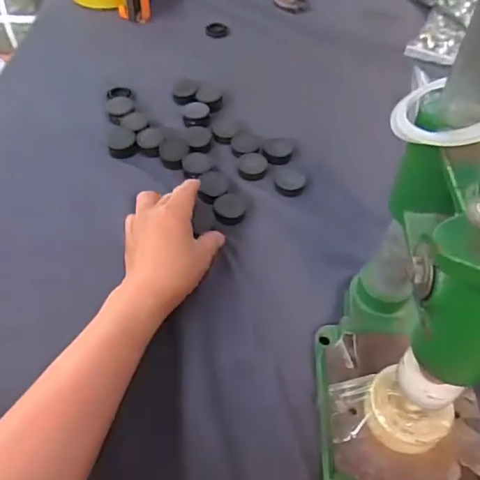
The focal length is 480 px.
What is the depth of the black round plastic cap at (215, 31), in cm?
72.8
